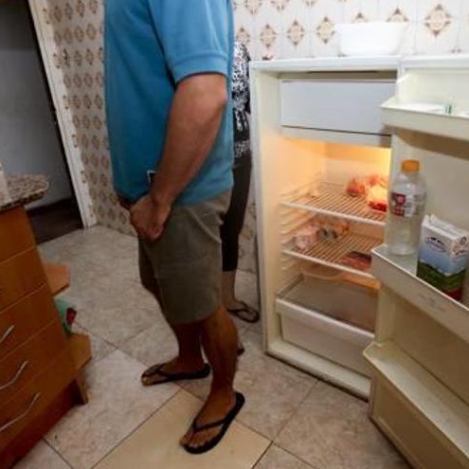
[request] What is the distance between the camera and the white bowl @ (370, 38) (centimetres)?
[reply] 123.5 cm
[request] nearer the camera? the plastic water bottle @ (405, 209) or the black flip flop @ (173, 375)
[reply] the plastic water bottle
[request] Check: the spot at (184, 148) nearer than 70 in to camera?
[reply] yep
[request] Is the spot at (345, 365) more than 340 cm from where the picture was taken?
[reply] nope
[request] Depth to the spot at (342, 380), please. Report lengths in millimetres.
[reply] 1521 mm
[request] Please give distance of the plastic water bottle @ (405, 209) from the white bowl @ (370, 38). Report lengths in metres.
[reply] 0.501 m
